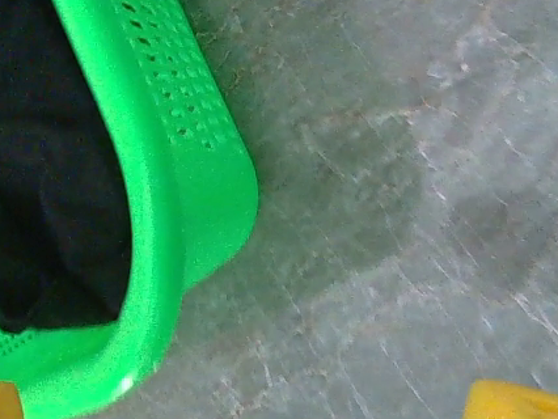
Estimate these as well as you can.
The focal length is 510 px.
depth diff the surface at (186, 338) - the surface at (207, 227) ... 7.7 cm
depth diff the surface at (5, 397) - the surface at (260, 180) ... -13.9 cm
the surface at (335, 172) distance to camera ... 20.4 cm
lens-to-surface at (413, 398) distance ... 19.7 cm
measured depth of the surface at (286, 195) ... 21.7 cm
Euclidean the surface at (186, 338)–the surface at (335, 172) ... 12.1 cm
